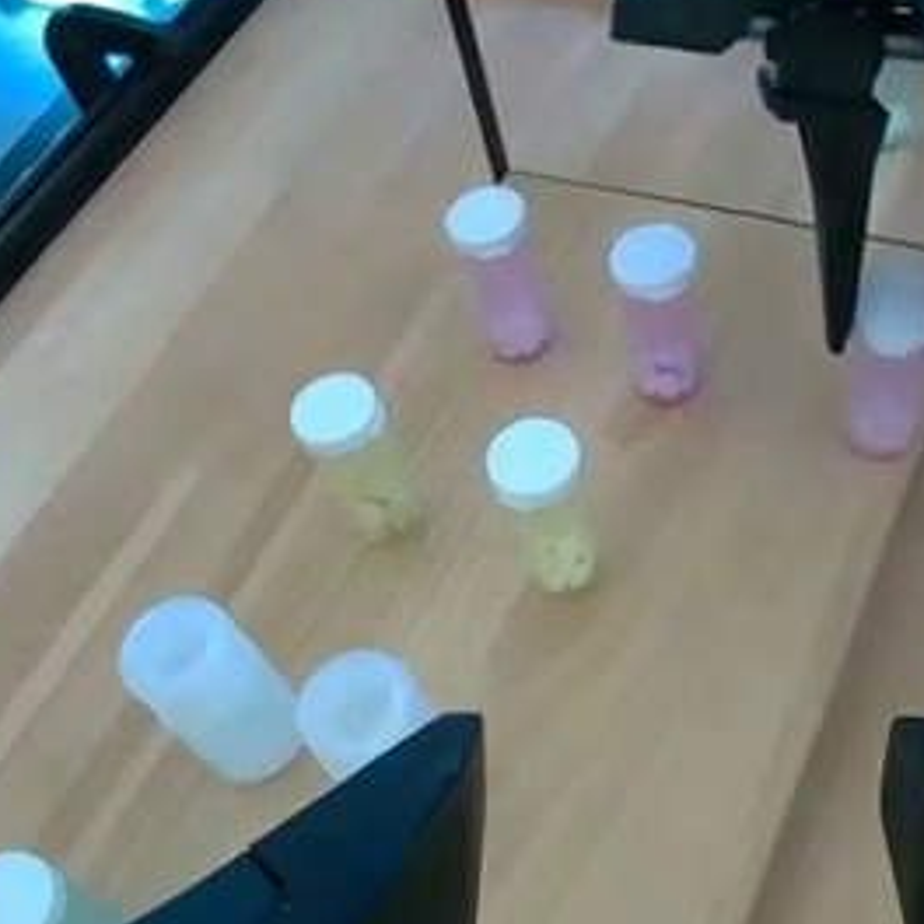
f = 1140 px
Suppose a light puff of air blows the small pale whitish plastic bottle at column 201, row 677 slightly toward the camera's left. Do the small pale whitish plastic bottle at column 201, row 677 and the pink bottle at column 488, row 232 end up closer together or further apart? Further apart.
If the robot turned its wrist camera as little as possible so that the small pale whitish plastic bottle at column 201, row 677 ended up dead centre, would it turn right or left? Left.
